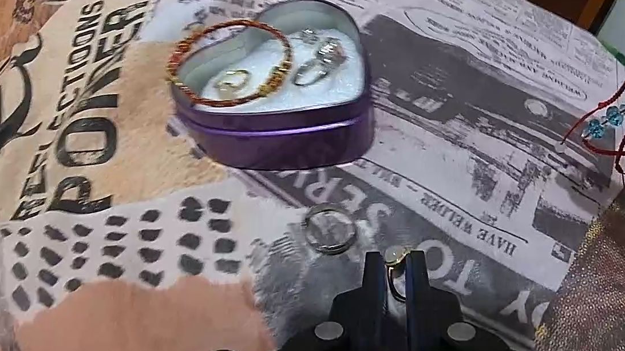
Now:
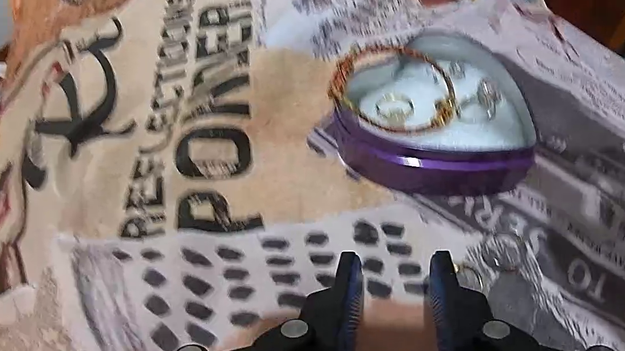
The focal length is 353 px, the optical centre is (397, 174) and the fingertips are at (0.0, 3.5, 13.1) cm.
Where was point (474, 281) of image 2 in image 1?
[287, 261]
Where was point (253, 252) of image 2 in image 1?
[98, 228]
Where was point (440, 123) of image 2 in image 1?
[267, 91]
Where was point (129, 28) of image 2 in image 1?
[47, 40]
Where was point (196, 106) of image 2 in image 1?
[79, 102]
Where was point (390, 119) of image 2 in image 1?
[221, 92]
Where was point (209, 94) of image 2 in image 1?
[89, 90]
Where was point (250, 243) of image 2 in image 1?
[98, 220]
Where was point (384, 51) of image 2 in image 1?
[229, 27]
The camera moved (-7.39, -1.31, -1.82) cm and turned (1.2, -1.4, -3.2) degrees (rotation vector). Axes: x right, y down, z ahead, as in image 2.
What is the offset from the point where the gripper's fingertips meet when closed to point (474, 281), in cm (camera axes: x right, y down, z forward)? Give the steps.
Same point in image 1: (287, 261)
Lens distortion: small
Without the rotation = (287, 261) rotated by (-1.2, 1.4, 3.2) degrees = (291, 262)
Shift in x = 291 - 474 = -183 px
Pixels from centre = 291 - 397 = -106 px
Depth = (focal length * move right - pixels from centre * move ahead) / shift = (353 * (-7.39) - (-106) * (-1.82)) / (-183) = (-2608.67 - 192.92) / (-183) = -2801.59 / (-183) = 15.3 cm
Right of the camera: about 3.5 cm
Down from the camera: about 4.9 cm
Offset = (right, down, depth) - fingertips = (3.5, 4.9, 15.3) - (0.0, 3.5, 13.1) = (3.5, 1.4, 2.2) cm
If I closed now, would that point be between the fingertips? no
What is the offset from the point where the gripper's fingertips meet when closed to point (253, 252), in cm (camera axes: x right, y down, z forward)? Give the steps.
Same point in image 1: (98, 228)
Lens distortion: too large to triangulate
Depth: about 13.7 cm
Right of the camera: about -6.0 cm
Down from the camera: about 3.3 cm
Offset = (right, down, depth) - fingertips = (-6.0, 3.3, 13.7) - (0.0, 3.5, 13.1) = (-6.0, -0.2, 0.6) cm
If I closed now, would that point be between the fingertips? no
